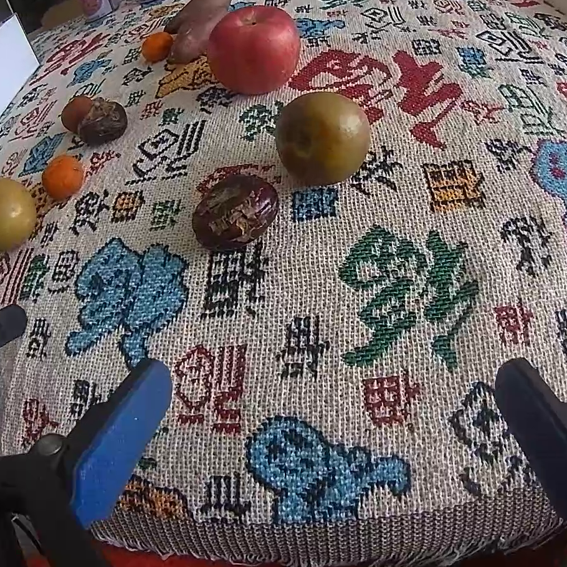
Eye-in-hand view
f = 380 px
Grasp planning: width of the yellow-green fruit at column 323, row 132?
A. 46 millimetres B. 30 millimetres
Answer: A
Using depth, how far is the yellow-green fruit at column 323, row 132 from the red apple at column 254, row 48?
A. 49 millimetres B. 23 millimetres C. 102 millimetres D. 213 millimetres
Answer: C
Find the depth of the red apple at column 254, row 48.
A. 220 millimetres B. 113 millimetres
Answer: A
